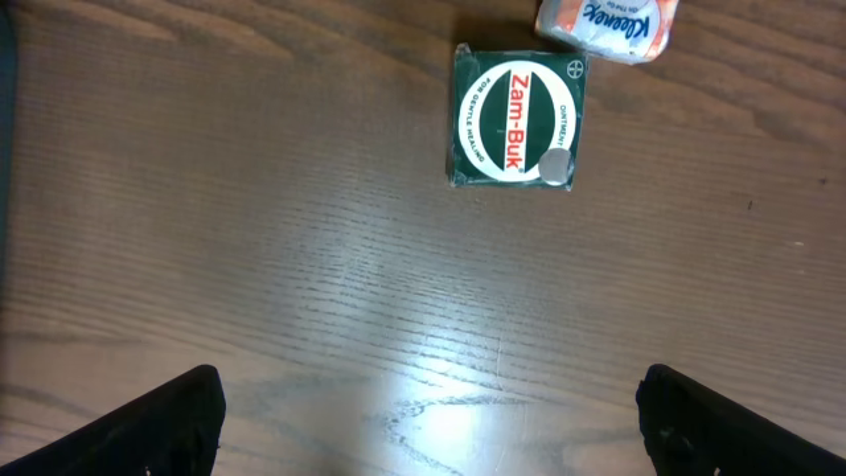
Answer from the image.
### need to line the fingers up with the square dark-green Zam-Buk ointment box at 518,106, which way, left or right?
right

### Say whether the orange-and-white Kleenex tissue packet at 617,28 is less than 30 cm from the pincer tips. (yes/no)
yes

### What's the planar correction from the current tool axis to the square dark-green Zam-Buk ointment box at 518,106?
4.4 cm right / 4.0 cm up

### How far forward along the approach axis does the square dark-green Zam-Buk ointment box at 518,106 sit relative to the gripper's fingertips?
13.6 cm

